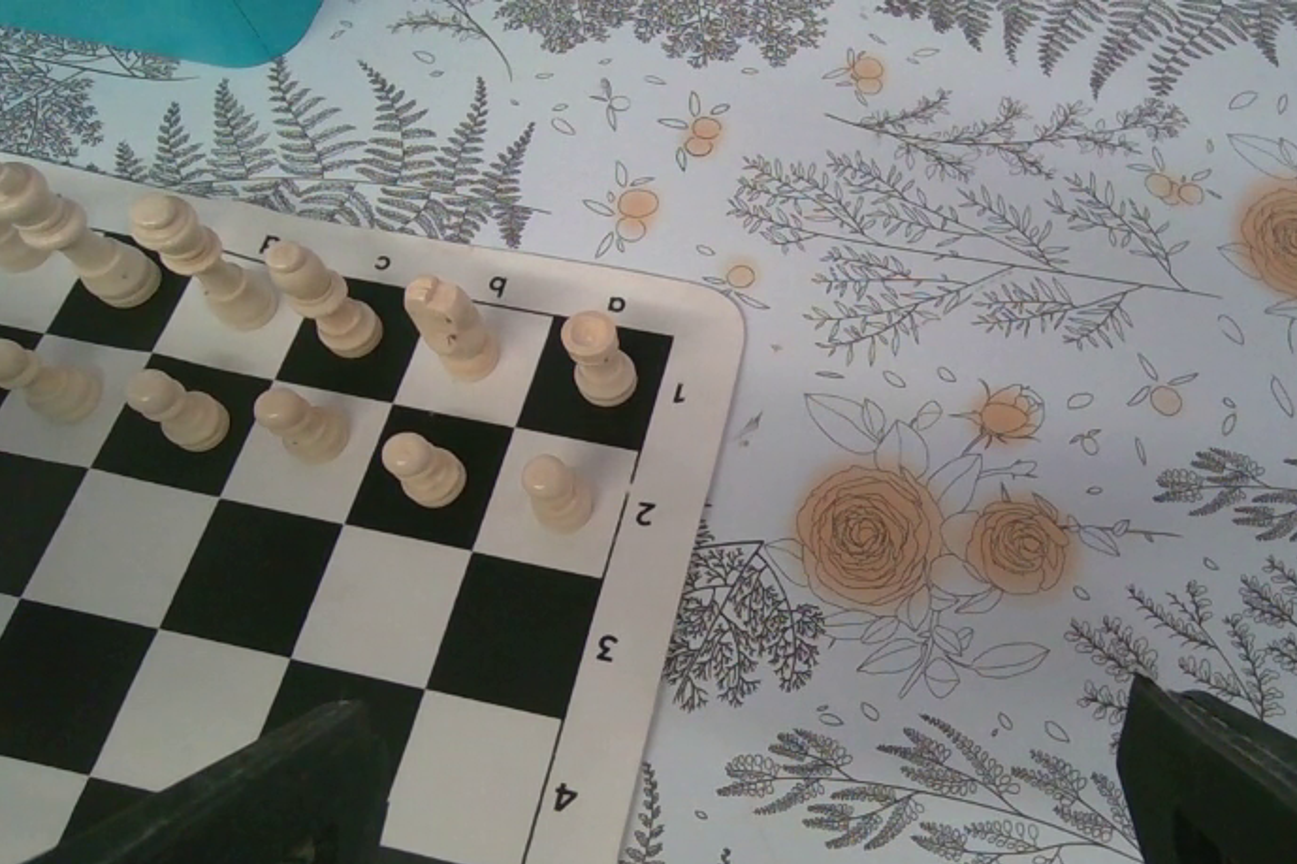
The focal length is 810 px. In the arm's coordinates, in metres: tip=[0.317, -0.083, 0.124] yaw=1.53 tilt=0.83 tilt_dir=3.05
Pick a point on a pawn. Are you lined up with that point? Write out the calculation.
Pawn: pixel (192, 415)
Going straight down, the gripper lands at: (751, 768)
Gap right in the image ≈ -0.155 m
Gap up in the image ≈ 0.090 m
Image right, in the arm's axes = (cos(yaw), sin(yaw)) = (cos(1.53), sin(1.53)) = (0.041, 0.999)
Image up, in the arm's axes = (-sin(yaw), cos(yaw)) = (-0.999, 0.041)
Move = gap right * image right + gap up * image up = -0.155 * (0.041, 0.999) + 0.090 * (-0.999, 0.041) = (-0.096, -0.151) m
Target = tip + move = (0.317, -0.083) + (-0.096, -0.151) = (0.221, -0.234) m
Distance to move = sqrt((-0.096)^2 + (-0.151)^2) = 0.179 m
Lined up (within 0.02 m)? 0.179 >= 0.02, so no
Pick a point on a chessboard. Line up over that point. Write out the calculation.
Chessboard: pixel (198, 592)
Going straight down, the gripper lands at: (751, 768)
Gap right in the image ≈ -0.149 m
Gap up in the image ≈ 0.043 m
Image right, in the arm's axes = (cos(yaw), sin(yaw)) = (cos(1.53), sin(1.53)) = (0.041, 0.999)
Image up, in the arm's axes = (-sin(yaw), cos(yaw)) = (-0.999, 0.041)
Move = gap right * image right + gap up * image up = -0.149 * (0.041, 0.999) + 0.043 * (-0.999, 0.041) = (-0.049, -0.147) m
Target = tip + move = (0.317, -0.083) + (-0.049, -0.147) = (0.268, -0.230) m
Distance to move = sqrt((-0.049)^2 + (-0.147)^2) = 0.155 m
Already lined up (within 0.02 m)? 0.155 >= 0.02, so no
